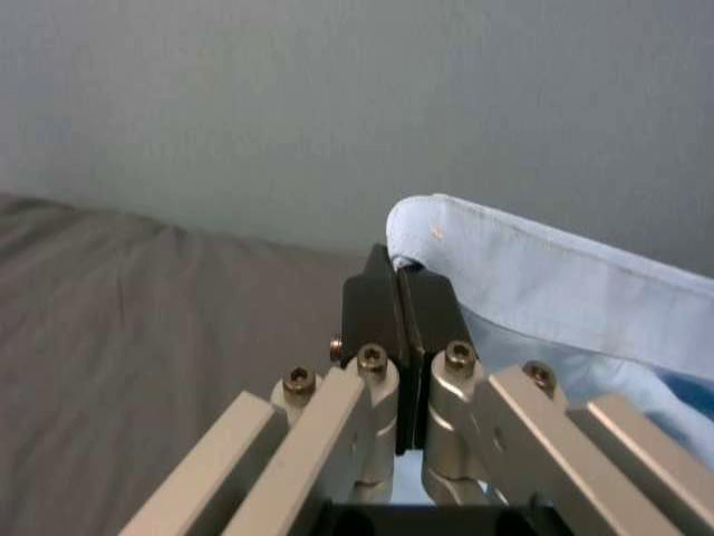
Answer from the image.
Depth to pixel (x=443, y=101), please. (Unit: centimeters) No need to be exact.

Approximately 40 cm.

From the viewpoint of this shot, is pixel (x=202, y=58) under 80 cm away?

Yep.

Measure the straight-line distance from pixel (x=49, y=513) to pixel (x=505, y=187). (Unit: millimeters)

Approximately 467 mm.

